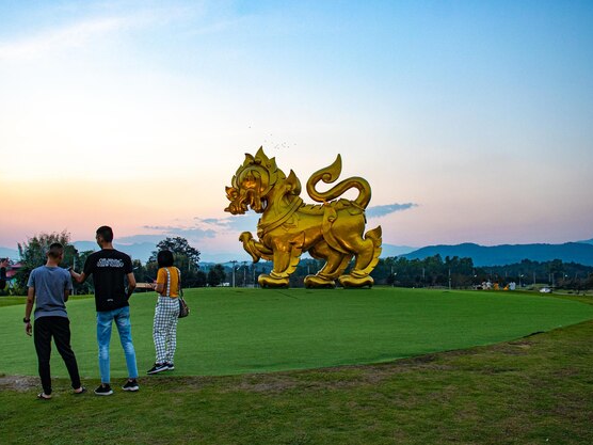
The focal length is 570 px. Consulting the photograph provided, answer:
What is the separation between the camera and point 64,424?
5.88 meters

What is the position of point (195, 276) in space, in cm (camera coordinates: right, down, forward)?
(-802, 433, 4518)

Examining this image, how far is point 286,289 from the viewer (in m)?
19.9

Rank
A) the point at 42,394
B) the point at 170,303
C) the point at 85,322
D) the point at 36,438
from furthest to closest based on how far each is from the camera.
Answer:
the point at 85,322 → the point at 170,303 → the point at 42,394 → the point at 36,438

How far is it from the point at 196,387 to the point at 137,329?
6.14 m

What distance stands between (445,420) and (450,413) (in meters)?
0.27

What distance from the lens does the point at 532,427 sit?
5577 millimetres

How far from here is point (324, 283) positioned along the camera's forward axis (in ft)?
66.5

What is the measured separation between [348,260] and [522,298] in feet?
19.5

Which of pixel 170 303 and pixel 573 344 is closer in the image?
pixel 170 303

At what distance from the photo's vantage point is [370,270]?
20.2m

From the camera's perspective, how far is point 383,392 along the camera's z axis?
22.5ft

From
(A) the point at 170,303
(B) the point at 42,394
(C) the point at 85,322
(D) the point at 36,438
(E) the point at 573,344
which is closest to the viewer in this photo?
(D) the point at 36,438

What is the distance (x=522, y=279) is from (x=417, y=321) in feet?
221

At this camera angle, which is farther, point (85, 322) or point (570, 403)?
point (85, 322)

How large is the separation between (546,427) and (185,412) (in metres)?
3.68

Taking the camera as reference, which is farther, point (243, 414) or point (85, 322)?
point (85, 322)

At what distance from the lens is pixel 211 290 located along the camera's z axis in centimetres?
2004

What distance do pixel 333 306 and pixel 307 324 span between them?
9.62 feet

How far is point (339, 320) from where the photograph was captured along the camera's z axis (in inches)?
527

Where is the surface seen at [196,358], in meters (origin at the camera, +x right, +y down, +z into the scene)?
(-1.62, 2.21, 9.24)

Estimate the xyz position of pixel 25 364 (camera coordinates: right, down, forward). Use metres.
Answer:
(-4.40, 2.30, 9.12)

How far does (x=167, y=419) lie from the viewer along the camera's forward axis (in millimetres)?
5943
